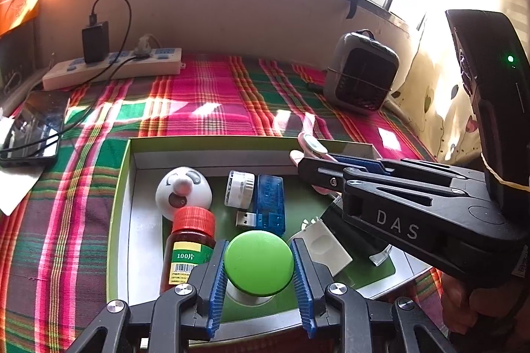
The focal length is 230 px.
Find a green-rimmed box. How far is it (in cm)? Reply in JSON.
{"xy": [119, 208], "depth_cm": 12.7}
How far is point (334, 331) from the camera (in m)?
0.063
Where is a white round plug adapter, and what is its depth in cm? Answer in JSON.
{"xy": [239, 188], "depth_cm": 16.3}
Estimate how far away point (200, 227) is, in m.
0.130
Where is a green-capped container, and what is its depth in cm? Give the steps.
Pixel: (258, 262)
Endpoints: (223, 263), (294, 263)
Apparent size = 294 - 223 = 71 px
Real size ≈ 3.2 cm
Distance from the camera = focal length × real size / apparent size = 230 × 3.2 / 71 = 10.4 cm
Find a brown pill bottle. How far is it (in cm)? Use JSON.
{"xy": [188, 244], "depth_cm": 12.0}
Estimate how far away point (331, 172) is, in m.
0.139
